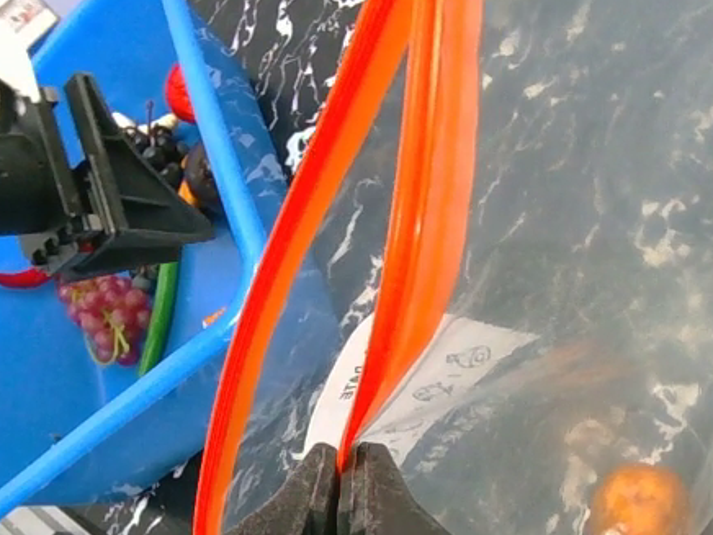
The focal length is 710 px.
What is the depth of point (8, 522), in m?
0.660
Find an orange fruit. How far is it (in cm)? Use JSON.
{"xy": [641, 508], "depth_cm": 35.3}
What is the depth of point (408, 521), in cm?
9.7
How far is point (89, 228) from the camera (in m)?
0.389
